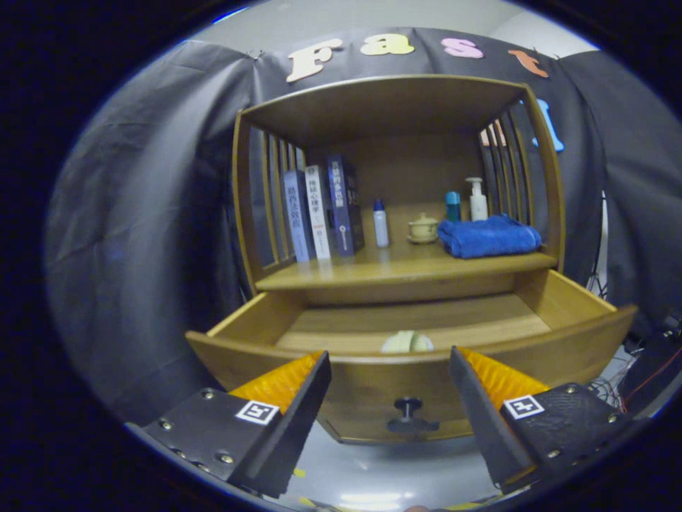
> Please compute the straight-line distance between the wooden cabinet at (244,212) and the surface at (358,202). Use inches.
13.9
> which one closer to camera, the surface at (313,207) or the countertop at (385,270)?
countertop at (385,270)
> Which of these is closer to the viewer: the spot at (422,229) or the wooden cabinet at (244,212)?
wooden cabinet
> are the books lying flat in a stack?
no, they're standing upright side by side.
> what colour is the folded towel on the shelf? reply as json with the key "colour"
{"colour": "blue"}
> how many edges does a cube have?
a cube has 12 edges.
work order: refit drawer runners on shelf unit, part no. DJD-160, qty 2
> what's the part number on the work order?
it's DJD-160
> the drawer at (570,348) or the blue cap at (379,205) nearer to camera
drawer
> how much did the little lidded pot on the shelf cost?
i can't tell what it cost from a photo.
